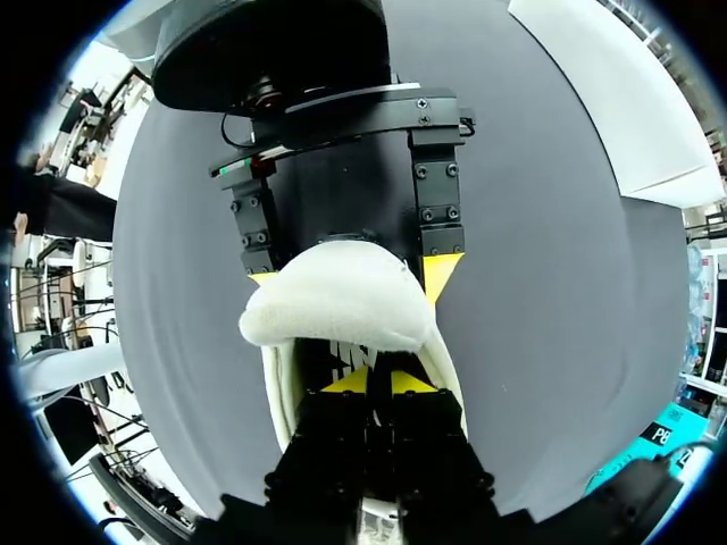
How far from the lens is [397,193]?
16.0 cm

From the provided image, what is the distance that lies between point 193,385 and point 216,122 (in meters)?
0.278

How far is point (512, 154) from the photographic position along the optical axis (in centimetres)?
15.5

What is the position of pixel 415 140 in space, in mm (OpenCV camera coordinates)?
(14, -57, 85)

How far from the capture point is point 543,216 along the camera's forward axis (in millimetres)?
155

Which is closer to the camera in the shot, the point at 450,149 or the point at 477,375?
the point at 450,149

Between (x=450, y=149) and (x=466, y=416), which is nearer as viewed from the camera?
(x=450, y=149)

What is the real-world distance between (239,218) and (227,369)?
13.7 centimetres

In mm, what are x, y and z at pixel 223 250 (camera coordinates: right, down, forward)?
(-131, -24, 166)

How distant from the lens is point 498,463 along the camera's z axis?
15.8 cm

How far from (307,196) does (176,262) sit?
0.498ft

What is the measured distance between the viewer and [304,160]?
162mm

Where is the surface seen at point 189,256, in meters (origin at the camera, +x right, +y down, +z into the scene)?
(-0.178, -0.022, 0.168)

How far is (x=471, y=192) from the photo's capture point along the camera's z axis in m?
0.158

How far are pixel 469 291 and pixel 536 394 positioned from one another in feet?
0.383

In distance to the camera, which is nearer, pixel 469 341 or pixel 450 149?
pixel 450 149

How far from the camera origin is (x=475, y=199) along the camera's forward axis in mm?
157

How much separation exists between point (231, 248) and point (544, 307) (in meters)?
0.256

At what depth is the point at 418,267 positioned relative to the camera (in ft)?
0.520

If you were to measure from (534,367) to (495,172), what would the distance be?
0.160 m

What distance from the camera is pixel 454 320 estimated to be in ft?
0.522
